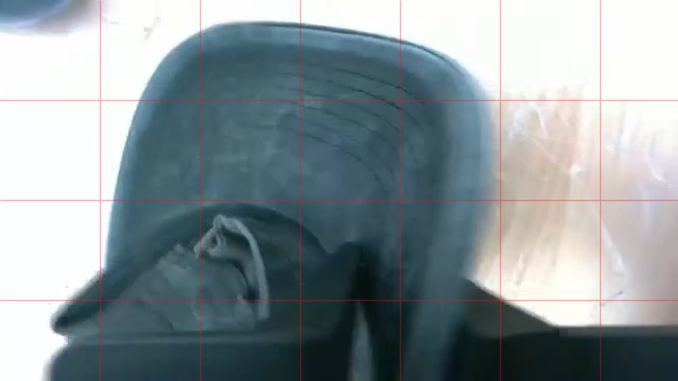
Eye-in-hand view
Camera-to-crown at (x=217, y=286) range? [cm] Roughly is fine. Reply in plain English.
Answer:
From the lens, the crown at (x=217, y=286) is about 14 cm away.
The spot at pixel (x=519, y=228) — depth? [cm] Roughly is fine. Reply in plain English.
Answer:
Looking through the camera, the spot at pixel (x=519, y=228) is about 12 cm away.
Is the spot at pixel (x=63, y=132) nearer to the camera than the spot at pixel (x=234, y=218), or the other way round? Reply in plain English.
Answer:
Looking at the spot at pixel (x=234, y=218) and the spot at pixel (x=63, y=132), the camera sits closer to the spot at pixel (x=234, y=218).
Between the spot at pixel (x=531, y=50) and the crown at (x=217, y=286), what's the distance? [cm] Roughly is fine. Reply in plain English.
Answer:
In the real scene, the spot at pixel (x=531, y=50) and the crown at (x=217, y=286) are separated by 14 cm, point to point.
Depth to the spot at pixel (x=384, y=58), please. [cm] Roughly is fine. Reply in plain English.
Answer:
The picture puts the spot at pixel (x=384, y=58) at a depth of 12 cm.
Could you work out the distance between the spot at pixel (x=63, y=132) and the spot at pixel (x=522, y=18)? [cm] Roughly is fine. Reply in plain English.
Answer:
A straight line from the spot at pixel (x=63, y=132) to the spot at pixel (x=522, y=18) would be 23 cm long.
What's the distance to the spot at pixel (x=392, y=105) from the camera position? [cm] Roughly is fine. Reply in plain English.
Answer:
In this image, the depth of the spot at pixel (x=392, y=105) is roughly 12 cm.
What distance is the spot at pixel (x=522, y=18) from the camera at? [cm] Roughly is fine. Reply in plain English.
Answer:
The spot at pixel (x=522, y=18) lies at roughly 10 cm from the camera.
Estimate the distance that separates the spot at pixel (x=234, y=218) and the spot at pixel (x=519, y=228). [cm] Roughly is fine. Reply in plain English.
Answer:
The 3D distance between the spot at pixel (x=234, y=218) and the spot at pixel (x=519, y=228) comes to 11 cm.
